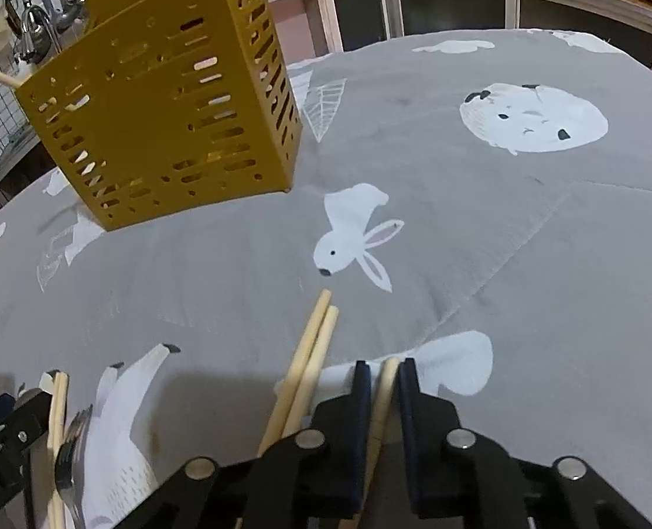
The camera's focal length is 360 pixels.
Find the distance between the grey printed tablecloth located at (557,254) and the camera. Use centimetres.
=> I'd say 13 cm.
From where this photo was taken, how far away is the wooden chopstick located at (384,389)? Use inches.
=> The depth is 5 in.
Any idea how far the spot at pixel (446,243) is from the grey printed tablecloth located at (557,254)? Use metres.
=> approx 0.05 m
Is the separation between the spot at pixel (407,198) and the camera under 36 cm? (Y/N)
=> Y
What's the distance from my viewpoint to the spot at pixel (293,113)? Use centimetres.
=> About 22 cm from the camera.
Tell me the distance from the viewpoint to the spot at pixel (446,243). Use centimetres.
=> Approximately 15 cm.
